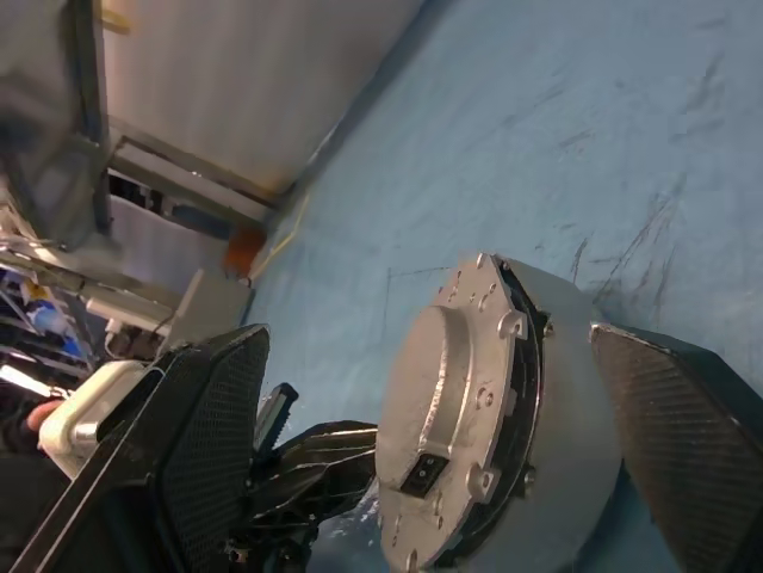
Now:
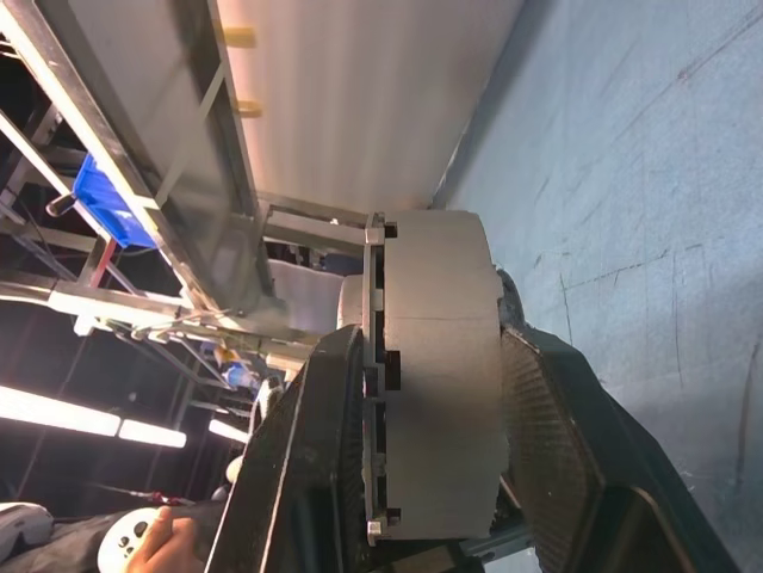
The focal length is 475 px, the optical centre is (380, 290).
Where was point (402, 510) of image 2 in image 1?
moved
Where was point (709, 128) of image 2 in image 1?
[518, 166]
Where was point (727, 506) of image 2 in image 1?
hidden
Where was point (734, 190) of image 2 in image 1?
[522, 220]
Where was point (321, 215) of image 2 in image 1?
[182, 163]
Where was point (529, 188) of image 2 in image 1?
[383, 183]
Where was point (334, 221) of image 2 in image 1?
[196, 173]
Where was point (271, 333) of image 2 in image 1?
[98, 276]
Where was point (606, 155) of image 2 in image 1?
[446, 169]
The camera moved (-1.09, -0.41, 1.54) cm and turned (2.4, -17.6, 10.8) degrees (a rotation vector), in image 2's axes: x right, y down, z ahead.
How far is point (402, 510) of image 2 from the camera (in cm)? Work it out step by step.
Match in image 1: it moved, so can't triangulate
Depth by eye ~ 9.9 cm
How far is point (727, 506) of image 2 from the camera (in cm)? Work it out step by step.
Match in image 1: hidden, so can't triangulate
Depth by eye ~ 15.1 cm
